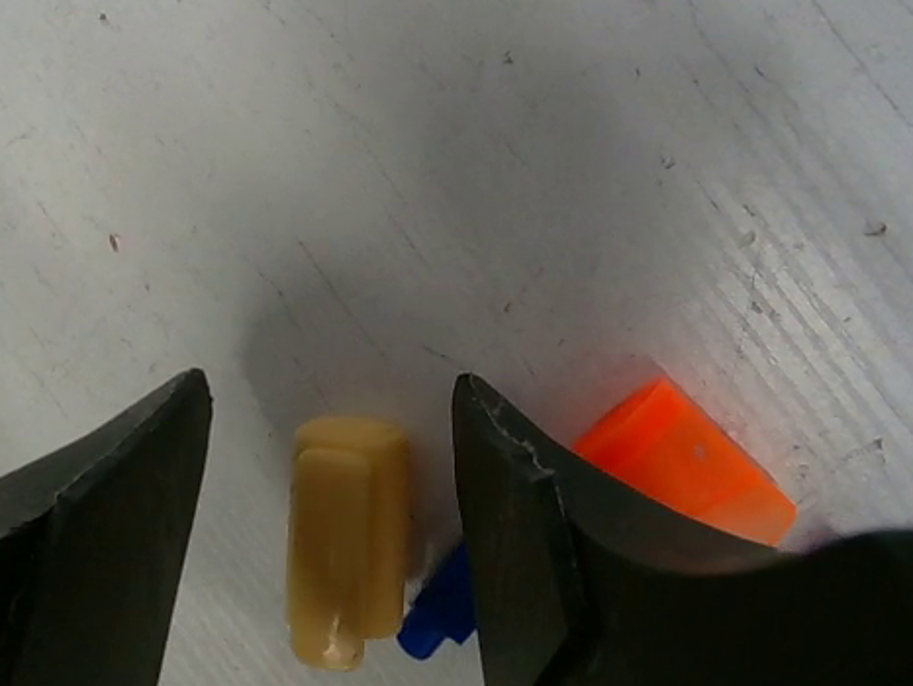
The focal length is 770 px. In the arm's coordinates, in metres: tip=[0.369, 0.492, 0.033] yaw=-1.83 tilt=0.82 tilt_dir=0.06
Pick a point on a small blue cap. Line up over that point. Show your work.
Small blue cap: pixel (441, 614)
Spot straight below the gripper: (345, 382)
Offset right in the picture: about 0.023 m
Offset up in the picture: about -0.044 m
Picture right, in the arm's axes = (cos(yaw), sin(yaw)) = (cos(-1.83), sin(-1.83)) = (-0.256, -0.967)
Picture up, in the arm's axes = (-sin(yaw), cos(yaw)) = (0.967, -0.256)
Move = offset right * picture right + offset up * picture up = 0.023 * (-0.256, -0.967) + (-0.044) * (0.967, -0.256) = (-0.048, -0.011) m
New position = tip + move = (0.369, 0.492) + (-0.048, -0.011) = (0.321, 0.481) m
Distance to move = sqrt((-0.048)^2 + (-0.011)^2) = 0.049 m
Lined up before moving (within 0.02 m)? 0.049 >= 0.02, so no
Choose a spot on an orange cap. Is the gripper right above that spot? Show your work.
Orange cap: pixel (659, 443)
Spot straight below the gripper: (345, 382)
Offset right in the picture: about 0.061 m
Offset up in the picture: about -0.003 m
Picture right, in the arm's axes = (cos(yaw), sin(yaw)) = (cos(-1.83), sin(-1.83)) = (-0.256, -0.967)
Picture up, in the arm's axes = (-sin(yaw), cos(yaw)) = (0.967, -0.256)
Move = offset right * picture right + offset up * picture up = 0.061 * (-0.256, -0.967) + (-0.003) * (0.967, -0.256) = (-0.019, -0.058) m
New position = tip + move = (0.369, 0.492) + (-0.019, -0.058) = (0.350, 0.434) m
Distance to move = sqrt((-0.019)^2 + (-0.058)^2) = 0.061 m
Lined up (within 0.02 m)? 0.061 >= 0.02, so no
